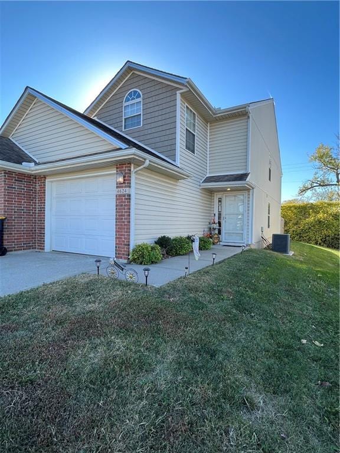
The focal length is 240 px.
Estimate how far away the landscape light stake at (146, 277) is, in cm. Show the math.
Opposite edges: (148, 267), (145, 286)
True span ≈ 33.0 cm
Span in pixels = √((148 - 145)² + (286 - 267)²) = 19 px
Distance from the camera = focal length × true span / span in pixels = 240 × 33.0 / 19 = 416.8 cm
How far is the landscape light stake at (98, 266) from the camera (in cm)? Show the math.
Opposite edges: (99, 259), (97, 275)
True span ≈ 31.9 cm
Span in pixels = √((99 - 97)² + (275 - 259)²) = 16 px
Distance from the camera = focal length × true span / span in pixels = 240 × 31.9 / 16 = 478.5 cm
